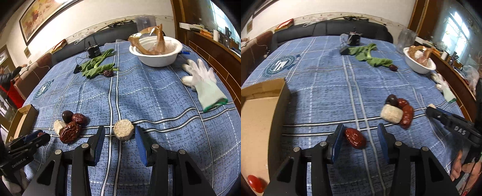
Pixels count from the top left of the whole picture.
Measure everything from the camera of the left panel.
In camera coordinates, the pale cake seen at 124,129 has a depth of 11.7 cm.
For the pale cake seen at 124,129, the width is 2.8 cm.
